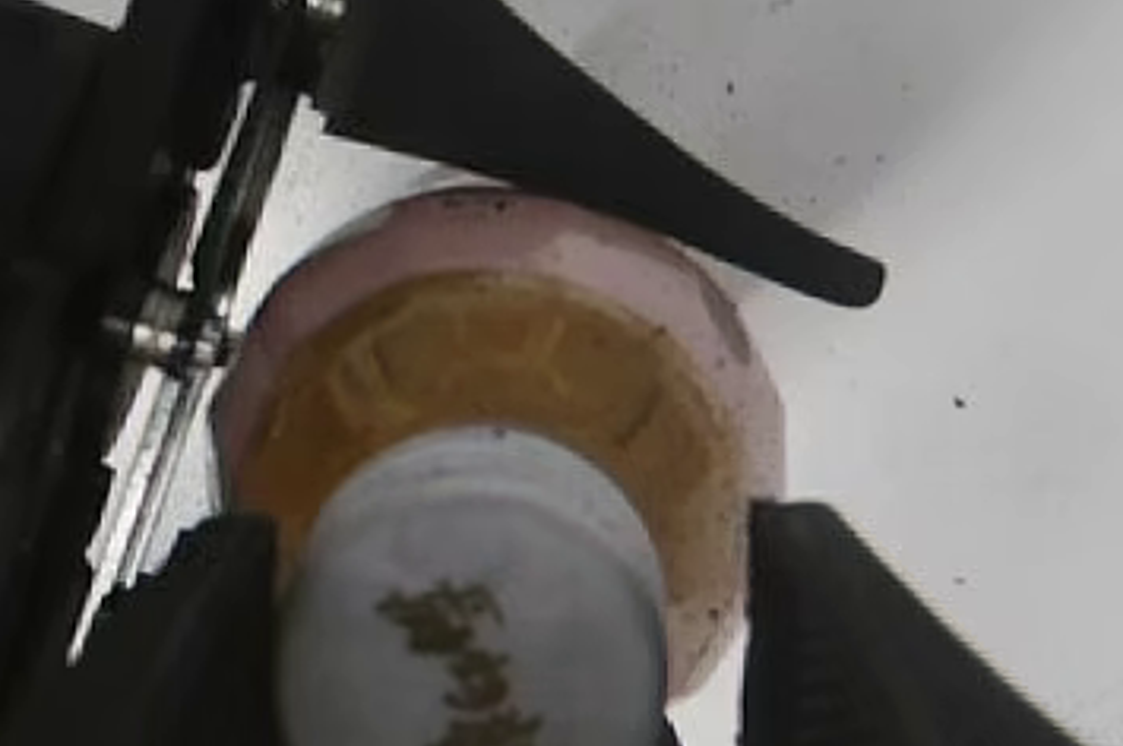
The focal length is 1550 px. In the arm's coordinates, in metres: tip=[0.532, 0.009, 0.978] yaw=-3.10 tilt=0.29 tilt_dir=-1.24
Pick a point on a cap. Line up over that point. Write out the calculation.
Cap: pixel (466, 684)
Where the gripper would land: (515, 630)
Offset right in the image ≈ -0.003 m
Offset up in the image ≈ -0.001 m
Image right, in the arm's axes = (cos(yaw), sin(yaw)) = (cos(-3.10), sin(-3.10)) = (-0.999, -0.042)
Image up, in the arm's axes = (-sin(yaw), cos(yaw)) = (0.042, -0.999)
Move = offset right × image right + offset up × image up = -0.003 × (-0.999, -0.042) + (-0.001) × (0.042, -0.999) = (0.003, 0.001) m
New position = tip + move = (0.532, 0.009) + (0.003, 0.001) = (0.535, 0.010) m
Distance to move = √(0.003² + 0.001²) = 0.003 m
Lined up before the move (within 0.02 m)? 0.003 < 0.02, so yes
